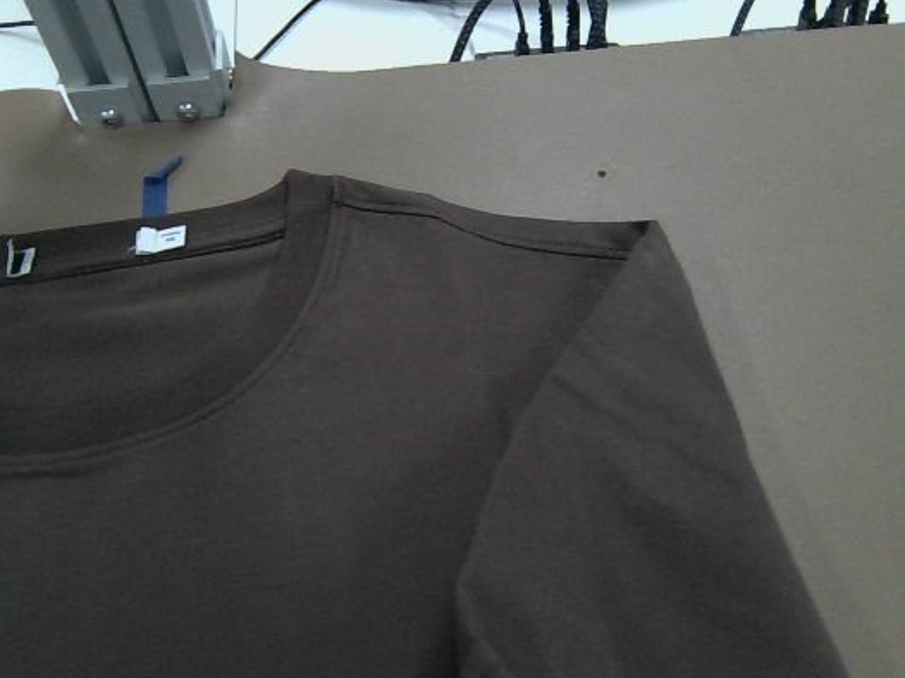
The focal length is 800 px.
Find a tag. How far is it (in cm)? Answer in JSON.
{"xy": [153, 240], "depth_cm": 31.5}
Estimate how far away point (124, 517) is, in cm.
25.6
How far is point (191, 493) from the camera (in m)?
0.260
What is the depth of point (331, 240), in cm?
31.6
